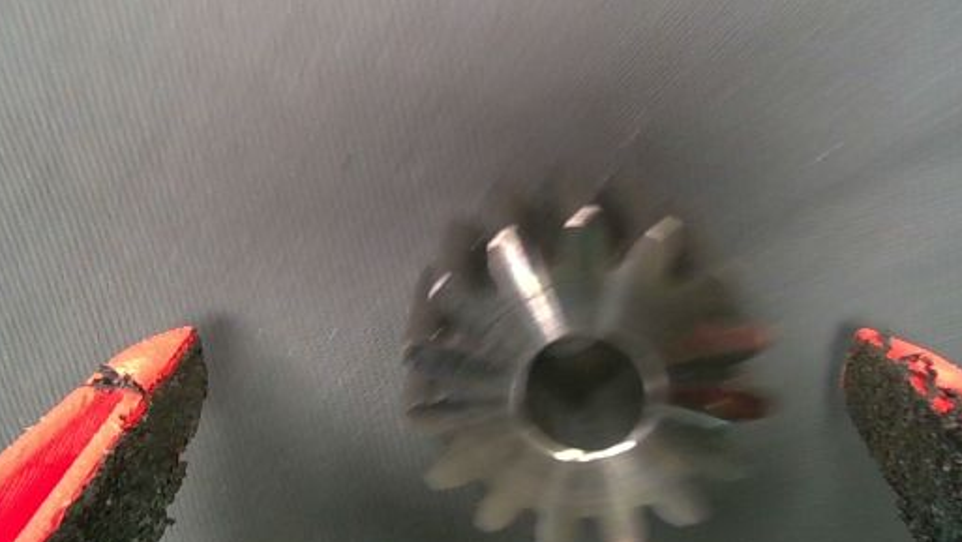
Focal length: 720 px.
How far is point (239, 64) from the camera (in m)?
0.097
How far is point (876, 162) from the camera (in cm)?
9.7
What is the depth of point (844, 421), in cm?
10.5
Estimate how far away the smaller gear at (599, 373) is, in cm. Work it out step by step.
Actual span ~ 3.9 cm
Opposite edges: (404, 394), (754, 357)
Span in the image = sqrt((754 - 404)**2 + (394 - 357)**2) = 352 px
Distance from the camera = focal length * actual span / span in the image = 720 * 3.9 / 352 = 8.0 cm
